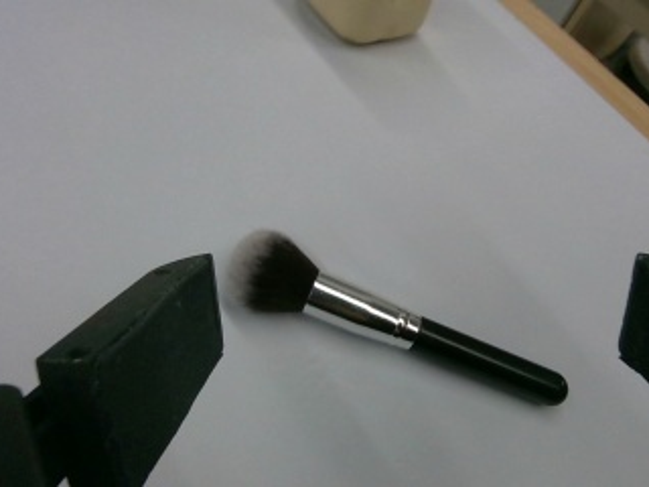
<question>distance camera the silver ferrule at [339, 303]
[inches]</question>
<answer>7.5 inches.</answer>
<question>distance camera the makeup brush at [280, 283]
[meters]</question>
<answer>0.186 meters.</answer>
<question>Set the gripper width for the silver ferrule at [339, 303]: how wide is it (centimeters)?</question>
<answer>1.8 centimeters.</answer>
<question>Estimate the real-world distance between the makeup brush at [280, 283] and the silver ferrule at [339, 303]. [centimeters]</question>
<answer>2.6 centimeters.</answer>
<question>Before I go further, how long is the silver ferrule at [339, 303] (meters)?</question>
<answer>0.050 meters.</answer>
